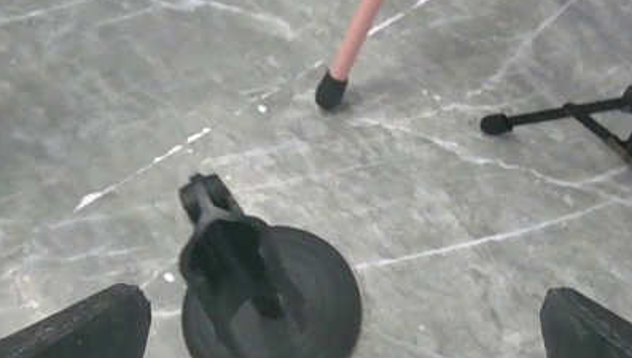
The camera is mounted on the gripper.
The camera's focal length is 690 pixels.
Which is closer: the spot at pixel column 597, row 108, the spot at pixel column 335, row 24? spot at pixel column 597, row 108
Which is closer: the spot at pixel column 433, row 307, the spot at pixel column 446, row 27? spot at pixel column 433, row 307
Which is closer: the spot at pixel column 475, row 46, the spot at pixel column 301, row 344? spot at pixel column 301, row 344
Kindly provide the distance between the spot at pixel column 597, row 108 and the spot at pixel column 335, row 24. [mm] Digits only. 219
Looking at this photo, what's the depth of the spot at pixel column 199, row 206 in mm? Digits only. 278
